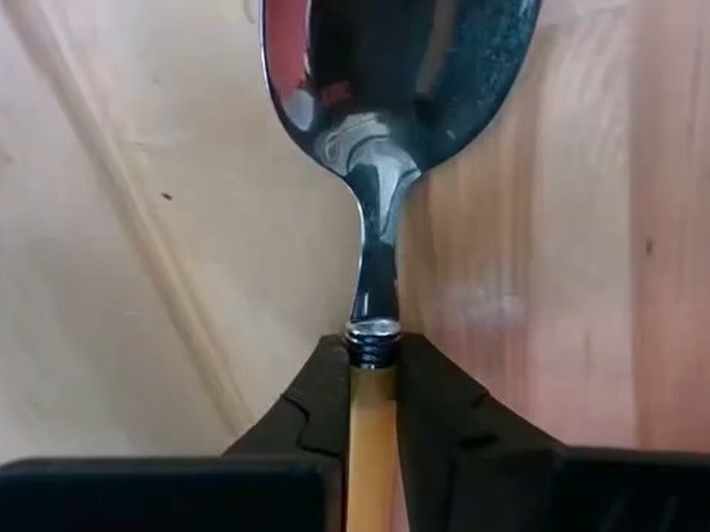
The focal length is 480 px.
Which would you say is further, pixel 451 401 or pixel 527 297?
pixel 527 297

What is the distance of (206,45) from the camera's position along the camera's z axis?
79 millimetres

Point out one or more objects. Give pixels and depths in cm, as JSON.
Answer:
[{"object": "orange-handled metal spoon", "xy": [397, 89], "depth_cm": 7.4}]

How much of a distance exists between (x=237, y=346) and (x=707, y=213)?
0.094 metres

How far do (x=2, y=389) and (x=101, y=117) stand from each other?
0.273ft

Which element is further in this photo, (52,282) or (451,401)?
(52,282)

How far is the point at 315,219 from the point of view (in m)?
0.092

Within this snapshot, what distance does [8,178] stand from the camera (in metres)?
0.091

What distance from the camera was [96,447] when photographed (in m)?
0.126

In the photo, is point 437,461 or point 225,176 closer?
point 437,461

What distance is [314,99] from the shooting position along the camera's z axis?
0.247 feet

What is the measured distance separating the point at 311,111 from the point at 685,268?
2.89 inches

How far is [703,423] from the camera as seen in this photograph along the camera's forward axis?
10.8cm

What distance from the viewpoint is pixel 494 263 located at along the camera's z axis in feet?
0.307

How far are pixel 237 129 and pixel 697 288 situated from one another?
3.54 inches

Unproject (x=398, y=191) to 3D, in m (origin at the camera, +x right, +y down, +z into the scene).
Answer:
(0.007, -0.013, 0.082)

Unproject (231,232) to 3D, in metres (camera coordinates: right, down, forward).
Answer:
(-0.025, -0.007, 0.094)

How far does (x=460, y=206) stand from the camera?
89mm
